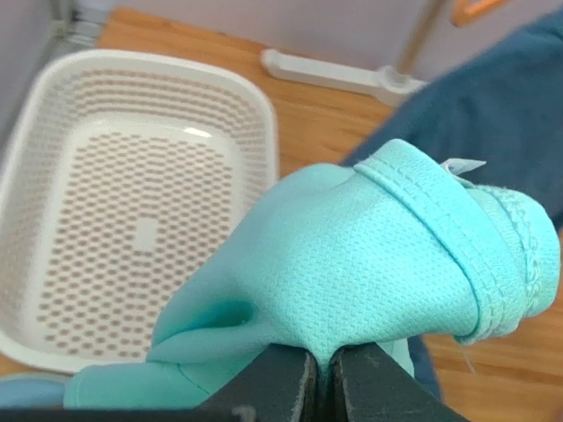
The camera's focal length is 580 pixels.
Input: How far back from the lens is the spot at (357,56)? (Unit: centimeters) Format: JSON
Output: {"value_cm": 83.8}
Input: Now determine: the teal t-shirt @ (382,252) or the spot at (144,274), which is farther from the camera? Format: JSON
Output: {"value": "spot at (144,274)"}
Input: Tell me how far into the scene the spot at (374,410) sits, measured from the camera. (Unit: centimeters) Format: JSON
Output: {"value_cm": 7.5}
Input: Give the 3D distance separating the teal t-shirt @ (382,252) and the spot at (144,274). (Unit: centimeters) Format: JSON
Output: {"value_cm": 51.0}
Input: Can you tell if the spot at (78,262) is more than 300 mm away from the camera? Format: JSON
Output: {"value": true}
